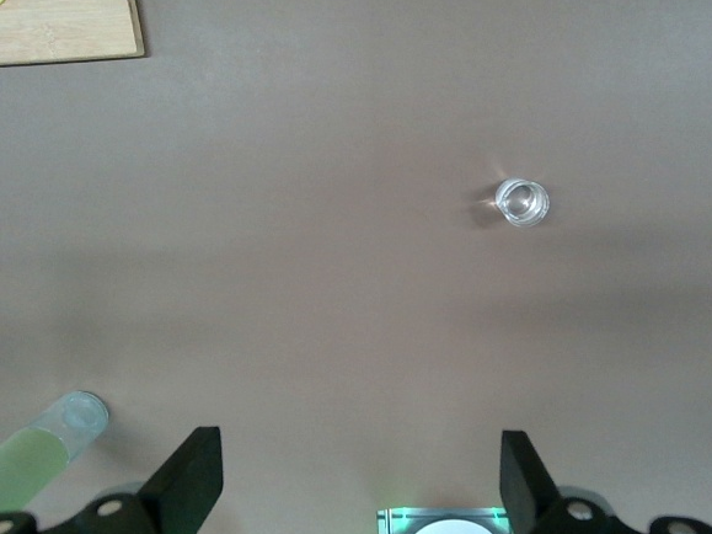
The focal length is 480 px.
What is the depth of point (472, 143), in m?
0.54
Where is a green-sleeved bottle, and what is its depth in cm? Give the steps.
Location: (48, 443)
Edges: (24, 427), (64, 469)
Span in the image = √((64 − 24)² + (469 − 427)²) = 58 px
Physical span ≈ 6.9 cm
Distance from the camera = focal length × physical span / span in the image = 480 × 6.9 / 58 = 57.1 cm
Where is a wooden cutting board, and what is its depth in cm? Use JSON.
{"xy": [60, 25], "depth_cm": 50.4}
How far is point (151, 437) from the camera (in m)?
0.67
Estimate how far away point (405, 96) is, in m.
0.53
